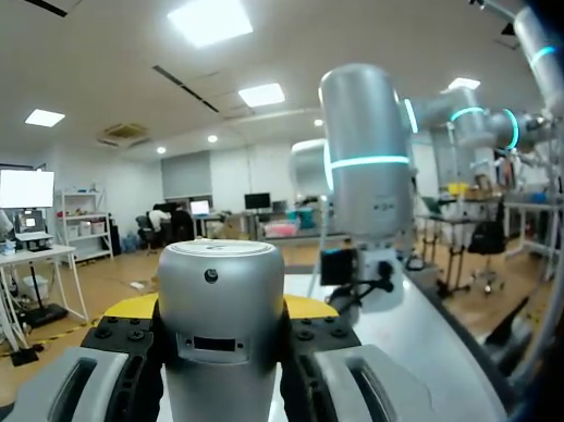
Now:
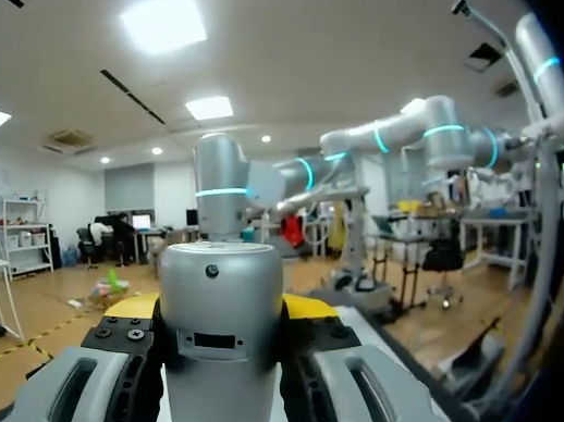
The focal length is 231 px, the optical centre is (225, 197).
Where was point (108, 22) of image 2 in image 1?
[154, 21]
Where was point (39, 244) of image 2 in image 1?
[99, 232]
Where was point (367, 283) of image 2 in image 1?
[417, 263]
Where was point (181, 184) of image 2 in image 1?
[238, 169]
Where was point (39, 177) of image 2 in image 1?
[97, 170]
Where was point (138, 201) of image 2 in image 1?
[196, 188]
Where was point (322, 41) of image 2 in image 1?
[362, 25]
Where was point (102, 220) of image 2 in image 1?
[161, 207]
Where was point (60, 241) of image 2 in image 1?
[119, 229]
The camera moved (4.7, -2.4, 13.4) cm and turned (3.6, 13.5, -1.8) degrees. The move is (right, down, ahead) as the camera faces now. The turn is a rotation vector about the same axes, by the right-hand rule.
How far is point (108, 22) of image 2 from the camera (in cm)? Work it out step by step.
In image 1: (154, 21)
Lens distortion: too large to triangulate
Depth ≈ 132.4 cm
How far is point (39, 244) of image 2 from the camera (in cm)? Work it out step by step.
In image 1: (99, 232)
Lens distortion: too large to triangulate
Depth ≈ 348.9 cm
